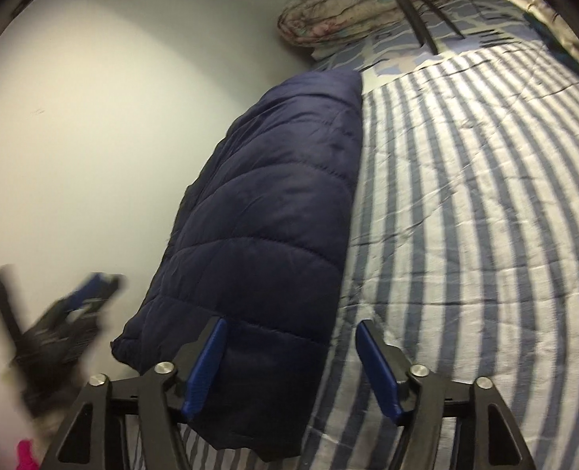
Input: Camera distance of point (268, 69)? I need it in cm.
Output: 68.6 cm
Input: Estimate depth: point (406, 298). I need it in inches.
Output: 5.4 in
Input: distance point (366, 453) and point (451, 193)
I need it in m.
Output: 0.182 m
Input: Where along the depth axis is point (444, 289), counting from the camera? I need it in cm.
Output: 12.2 cm
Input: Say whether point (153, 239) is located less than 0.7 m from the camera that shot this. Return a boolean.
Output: true
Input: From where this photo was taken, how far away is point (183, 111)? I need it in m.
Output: 0.473 m
